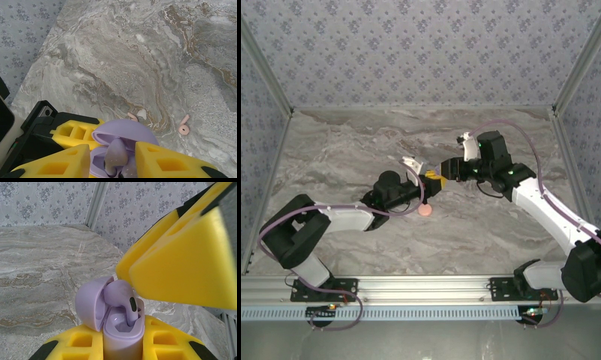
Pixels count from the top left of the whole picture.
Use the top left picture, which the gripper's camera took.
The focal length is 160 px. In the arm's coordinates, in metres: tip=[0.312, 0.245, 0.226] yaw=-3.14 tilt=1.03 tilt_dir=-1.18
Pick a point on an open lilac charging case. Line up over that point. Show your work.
Open lilac charging case: pixel (122, 127)
Going straight down, the gripper lands at: (117, 150)
Error right in the image ≈ 0.002 m
Error up in the image ≈ 0.015 m
Image right, in the arm's axes = (cos(yaw), sin(yaw)) = (cos(-3.14), sin(-3.14)) = (-1.000, -0.002)
Image up, in the arm's axes = (-sin(yaw), cos(yaw)) = (0.002, -1.000)
Move = error right · image right + error up · image up = 0.002 · (-1.000, -0.002) + 0.015 · (0.002, -1.000) = (-0.002, -0.015) m
Goal = tip + move = (0.312, 0.245) + (-0.002, -0.015) = (0.310, 0.230) m
Length of the move = √((-0.002)² + (-0.015)²) = 0.015 m
Already lined up (within 0.02 m)? 0.015 < 0.02, so yes
